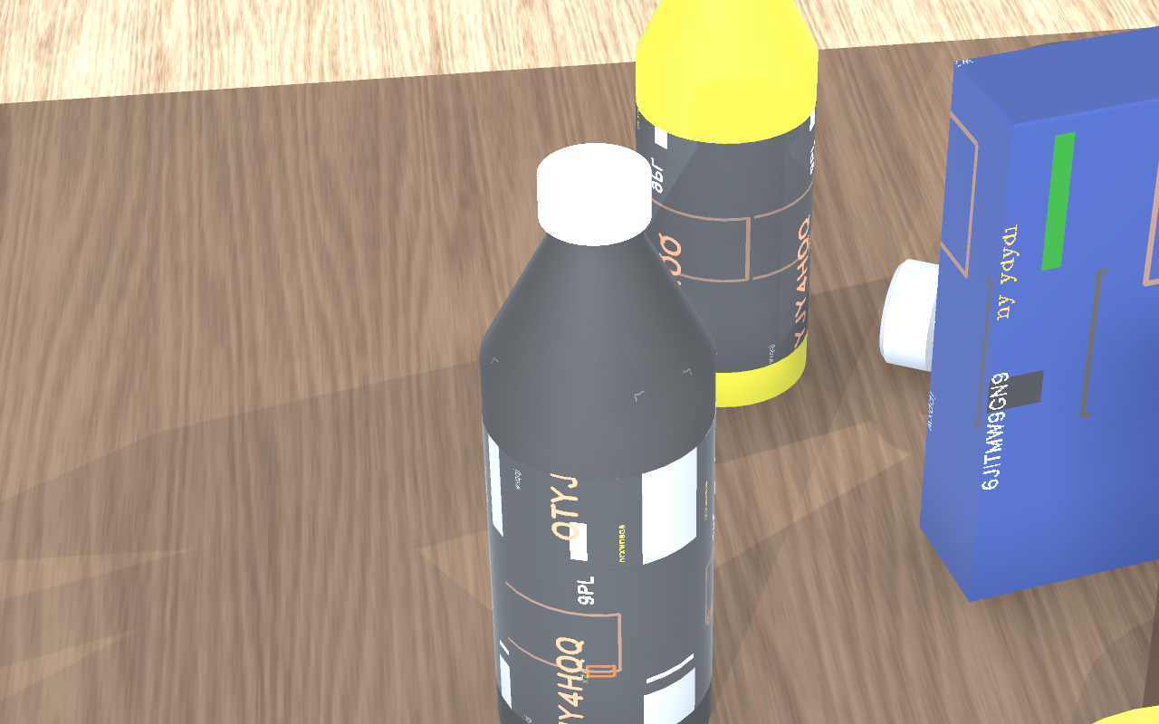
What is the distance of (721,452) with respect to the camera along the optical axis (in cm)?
87.1

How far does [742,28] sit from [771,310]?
0.108 meters

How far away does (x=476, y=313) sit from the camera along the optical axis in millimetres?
942

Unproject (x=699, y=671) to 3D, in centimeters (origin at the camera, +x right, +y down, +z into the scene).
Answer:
(3.5, 9.1, 74.0)

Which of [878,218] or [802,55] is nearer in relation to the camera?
[802,55]

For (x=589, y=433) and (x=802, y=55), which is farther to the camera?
(x=802, y=55)

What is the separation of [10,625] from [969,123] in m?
0.340

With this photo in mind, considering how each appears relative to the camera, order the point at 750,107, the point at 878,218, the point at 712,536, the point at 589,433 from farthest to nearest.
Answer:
the point at 878,218 > the point at 750,107 > the point at 712,536 > the point at 589,433

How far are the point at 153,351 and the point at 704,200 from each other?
0.220 m

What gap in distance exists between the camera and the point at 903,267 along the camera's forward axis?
0.893 m

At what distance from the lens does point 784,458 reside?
86.7 centimetres

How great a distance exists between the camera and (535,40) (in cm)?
271.2

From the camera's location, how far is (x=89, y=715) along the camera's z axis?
771 millimetres

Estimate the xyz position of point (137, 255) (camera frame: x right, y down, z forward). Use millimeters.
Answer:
(-171, -41, 979)

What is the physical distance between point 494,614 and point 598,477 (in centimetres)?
8.0

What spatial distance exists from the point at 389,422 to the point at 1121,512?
0.255 meters

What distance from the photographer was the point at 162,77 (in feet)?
8.737

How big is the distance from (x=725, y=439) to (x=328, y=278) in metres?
0.180

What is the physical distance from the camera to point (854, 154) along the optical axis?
40.51 inches

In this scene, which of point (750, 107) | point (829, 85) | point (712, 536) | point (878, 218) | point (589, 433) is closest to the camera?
point (589, 433)

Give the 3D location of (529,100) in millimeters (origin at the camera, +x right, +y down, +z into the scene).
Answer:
(-21, -111, 1070)

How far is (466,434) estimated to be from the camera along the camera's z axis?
881 millimetres
